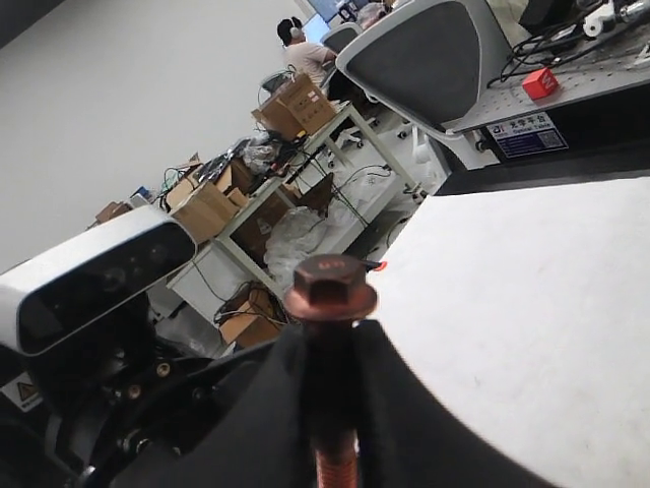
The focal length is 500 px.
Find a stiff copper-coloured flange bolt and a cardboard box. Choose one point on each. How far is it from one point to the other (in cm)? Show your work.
Stiff copper-coloured flange bolt: pixel (330, 295), depth ≈ 10.1 cm
Cardboard box: pixel (206, 210), depth ≈ 251.1 cm
Offset across the image ≈ 61.9 cm
Depth offset = 251.1 - 10.1 = 241.0 cm
Distance = √(offset across the image² + depth offset²) = √(61.9² + 241.0²) = 248.8 cm
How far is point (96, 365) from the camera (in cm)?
22.3
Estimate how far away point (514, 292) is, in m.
0.556
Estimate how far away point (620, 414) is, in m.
0.371
